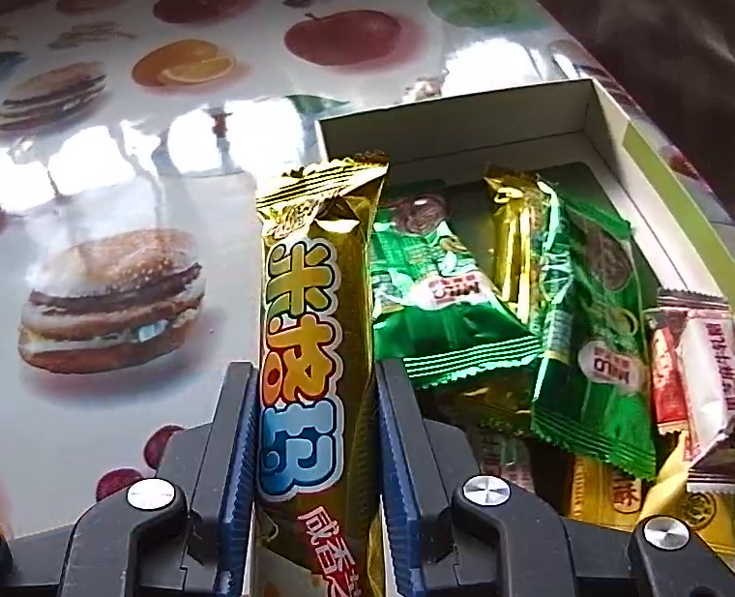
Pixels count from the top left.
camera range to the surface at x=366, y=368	112 mm.
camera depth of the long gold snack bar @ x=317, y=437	102 mm.
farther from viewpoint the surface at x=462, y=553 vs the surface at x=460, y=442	The surface at x=460, y=442.
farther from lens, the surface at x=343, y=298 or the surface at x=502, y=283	The surface at x=502, y=283.
